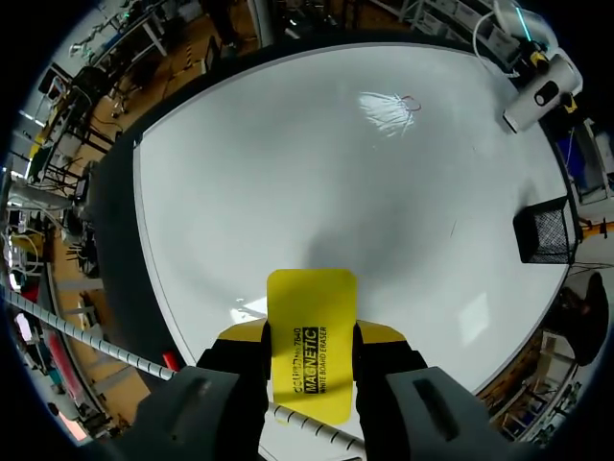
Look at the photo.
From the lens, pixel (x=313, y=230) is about 18.7 centimeters away.
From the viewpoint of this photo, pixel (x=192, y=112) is 20.8 centimeters away.
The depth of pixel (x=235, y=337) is 7.8 centimeters.
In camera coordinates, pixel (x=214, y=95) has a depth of 20.9 centimeters.
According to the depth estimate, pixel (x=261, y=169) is 19.4 centimeters from the camera.
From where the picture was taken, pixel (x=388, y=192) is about 18.9 centimeters away.
